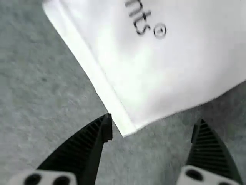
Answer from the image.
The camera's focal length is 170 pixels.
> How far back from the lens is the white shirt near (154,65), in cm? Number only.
17.5
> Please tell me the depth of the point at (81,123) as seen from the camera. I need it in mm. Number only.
211
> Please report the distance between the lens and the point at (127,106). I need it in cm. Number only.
19.6
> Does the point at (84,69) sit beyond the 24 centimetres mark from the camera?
nope
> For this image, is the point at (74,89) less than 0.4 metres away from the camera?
yep
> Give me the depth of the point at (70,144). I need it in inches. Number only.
3.8
